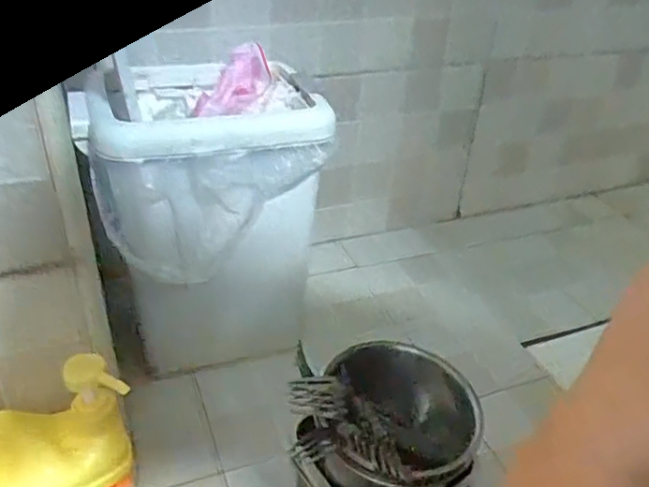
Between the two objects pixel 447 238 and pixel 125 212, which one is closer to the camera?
pixel 125 212

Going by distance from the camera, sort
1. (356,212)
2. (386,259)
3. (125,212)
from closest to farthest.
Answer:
(125,212) → (386,259) → (356,212)

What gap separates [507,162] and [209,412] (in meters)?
0.783

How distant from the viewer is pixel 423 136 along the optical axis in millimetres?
1173

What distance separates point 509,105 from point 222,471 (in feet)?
2.618

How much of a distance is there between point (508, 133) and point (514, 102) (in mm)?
64

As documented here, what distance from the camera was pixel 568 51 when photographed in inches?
43.89

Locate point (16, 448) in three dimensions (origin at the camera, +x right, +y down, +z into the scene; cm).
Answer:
(-22.0, 14.6, 42.5)

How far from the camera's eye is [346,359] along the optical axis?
1.773 ft

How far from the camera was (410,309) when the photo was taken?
956mm

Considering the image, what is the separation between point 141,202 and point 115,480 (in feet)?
0.890

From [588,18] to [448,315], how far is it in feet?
2.047

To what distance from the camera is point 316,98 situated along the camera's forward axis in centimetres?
70.9

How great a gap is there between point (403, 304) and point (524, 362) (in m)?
0.260

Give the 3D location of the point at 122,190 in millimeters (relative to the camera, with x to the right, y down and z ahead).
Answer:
(-203, -53, 596)

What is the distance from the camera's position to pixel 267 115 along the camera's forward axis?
0.614 m

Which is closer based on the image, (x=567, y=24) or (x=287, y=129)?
(x=287, y=129)

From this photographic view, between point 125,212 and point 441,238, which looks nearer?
point 125,212

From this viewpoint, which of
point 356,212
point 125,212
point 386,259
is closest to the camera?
point 125,212

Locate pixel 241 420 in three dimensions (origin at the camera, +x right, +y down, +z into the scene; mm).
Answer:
(-106, 225, 758)

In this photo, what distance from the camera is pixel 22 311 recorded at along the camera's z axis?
0.473 metres

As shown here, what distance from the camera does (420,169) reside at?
123.7 cm

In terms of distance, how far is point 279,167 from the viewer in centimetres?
61.7
